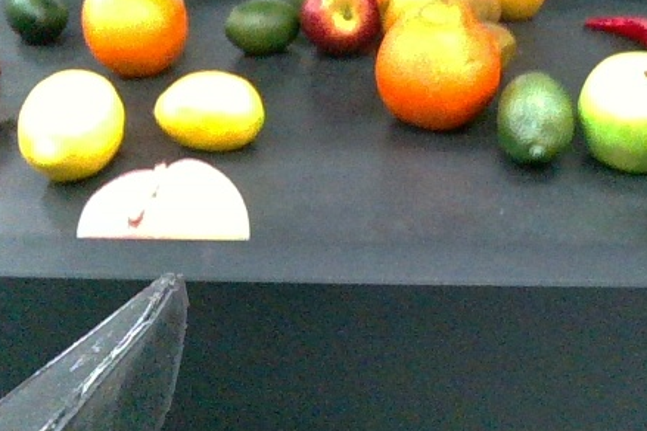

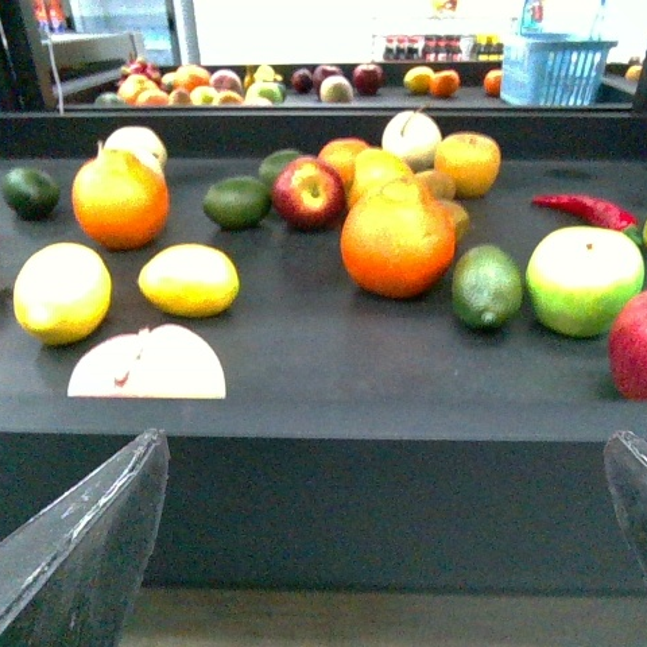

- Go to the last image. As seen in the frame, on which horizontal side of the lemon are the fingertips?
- Right
